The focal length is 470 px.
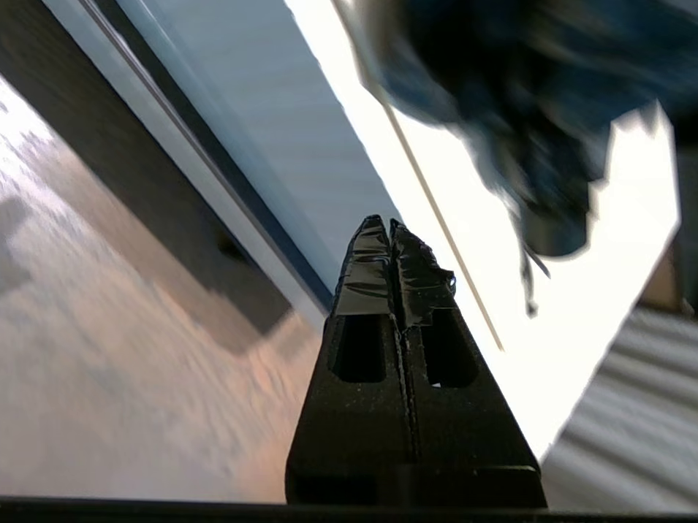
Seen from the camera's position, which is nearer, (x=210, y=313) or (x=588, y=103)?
(x=588, y=103)

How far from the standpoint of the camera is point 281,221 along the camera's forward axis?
347 millimetres

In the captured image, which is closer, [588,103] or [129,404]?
[588,103]

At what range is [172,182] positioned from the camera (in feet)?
1.91

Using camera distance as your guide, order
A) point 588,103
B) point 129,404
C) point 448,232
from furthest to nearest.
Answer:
point 129,404 > point 448,232 > point 588,103

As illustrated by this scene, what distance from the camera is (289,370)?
2.502 ft

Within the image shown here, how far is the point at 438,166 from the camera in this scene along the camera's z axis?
0.822 feet

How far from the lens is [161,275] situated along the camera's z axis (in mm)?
594

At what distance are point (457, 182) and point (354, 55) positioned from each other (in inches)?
3.61

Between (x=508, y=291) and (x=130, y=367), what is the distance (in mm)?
487

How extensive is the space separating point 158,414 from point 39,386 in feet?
0.50

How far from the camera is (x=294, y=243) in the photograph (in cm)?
35.8

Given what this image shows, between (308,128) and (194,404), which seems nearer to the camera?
(308,128)

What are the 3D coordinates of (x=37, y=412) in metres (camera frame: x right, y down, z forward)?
(-0.358, 0.173, 0.529)

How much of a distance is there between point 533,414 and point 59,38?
1.893 feet

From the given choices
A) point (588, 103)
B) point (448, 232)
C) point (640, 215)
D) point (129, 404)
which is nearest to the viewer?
point (588, 103)

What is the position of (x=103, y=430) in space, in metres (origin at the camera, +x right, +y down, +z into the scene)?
(-0.310, 0.213, 0.583)

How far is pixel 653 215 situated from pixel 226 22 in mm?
439

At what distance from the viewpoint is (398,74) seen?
0.21 metres

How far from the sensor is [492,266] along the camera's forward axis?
299mm

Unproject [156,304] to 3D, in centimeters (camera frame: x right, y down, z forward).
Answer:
(-24.8, 5.6, 59.7)

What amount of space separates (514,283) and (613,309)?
167mm

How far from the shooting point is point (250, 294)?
0.69 m
